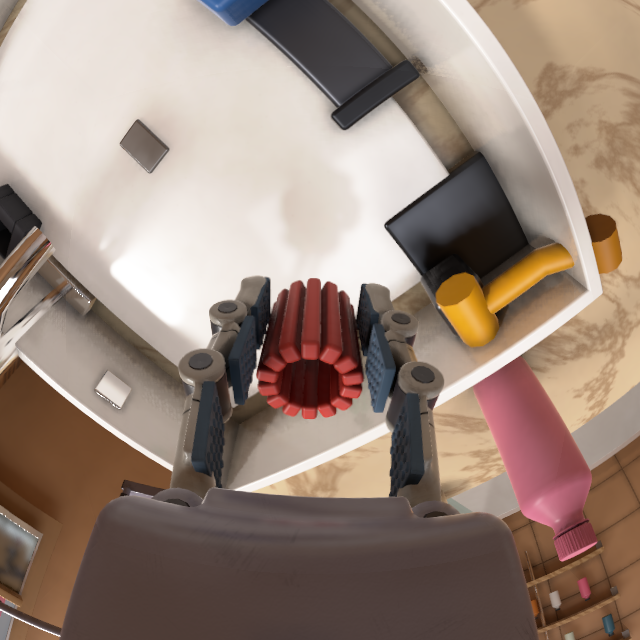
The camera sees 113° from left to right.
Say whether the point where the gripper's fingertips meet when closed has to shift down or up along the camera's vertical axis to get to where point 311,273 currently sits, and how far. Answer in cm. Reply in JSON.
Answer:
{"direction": "up", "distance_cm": 3.4}

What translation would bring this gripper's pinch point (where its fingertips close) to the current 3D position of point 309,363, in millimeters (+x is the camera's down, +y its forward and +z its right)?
(21, 19, -2)

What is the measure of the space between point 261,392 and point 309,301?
4.4cm

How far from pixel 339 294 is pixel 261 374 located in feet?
0.198

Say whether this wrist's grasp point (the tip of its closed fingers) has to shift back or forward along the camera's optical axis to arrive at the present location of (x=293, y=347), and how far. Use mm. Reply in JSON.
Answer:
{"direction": "back", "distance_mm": 23}

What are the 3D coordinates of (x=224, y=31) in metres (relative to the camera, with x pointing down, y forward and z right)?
(-0.178, 0.138, -0.059)

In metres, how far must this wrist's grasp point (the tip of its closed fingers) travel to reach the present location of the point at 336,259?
0.097

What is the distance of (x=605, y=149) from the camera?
0.170 m

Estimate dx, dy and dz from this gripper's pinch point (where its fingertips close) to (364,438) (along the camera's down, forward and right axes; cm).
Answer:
(8.2, 7.4, 3.4)

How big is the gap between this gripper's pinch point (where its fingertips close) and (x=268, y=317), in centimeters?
2.7

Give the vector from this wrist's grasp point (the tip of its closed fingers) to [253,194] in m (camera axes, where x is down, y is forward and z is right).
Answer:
(-0.083, 0.060, -0.041)

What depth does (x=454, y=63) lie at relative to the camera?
0.377 ft

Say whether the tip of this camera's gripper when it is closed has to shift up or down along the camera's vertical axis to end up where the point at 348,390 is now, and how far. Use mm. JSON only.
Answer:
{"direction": "down", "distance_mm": 28}

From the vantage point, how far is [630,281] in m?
0.236

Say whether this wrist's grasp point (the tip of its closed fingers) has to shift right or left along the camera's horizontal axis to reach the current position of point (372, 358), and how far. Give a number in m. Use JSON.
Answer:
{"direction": "right", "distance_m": 0.022}

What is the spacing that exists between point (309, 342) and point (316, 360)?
0.154 ft

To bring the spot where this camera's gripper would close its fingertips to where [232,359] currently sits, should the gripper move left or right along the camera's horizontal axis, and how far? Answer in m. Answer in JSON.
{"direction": "left", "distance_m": 0.025}

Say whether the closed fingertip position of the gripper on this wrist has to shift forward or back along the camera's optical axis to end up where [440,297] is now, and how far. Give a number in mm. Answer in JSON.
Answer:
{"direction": "forward", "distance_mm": 46}

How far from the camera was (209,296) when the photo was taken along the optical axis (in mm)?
242

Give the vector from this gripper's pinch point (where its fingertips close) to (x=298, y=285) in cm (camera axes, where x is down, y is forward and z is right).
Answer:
(-1.7, 1.6, -0.8)
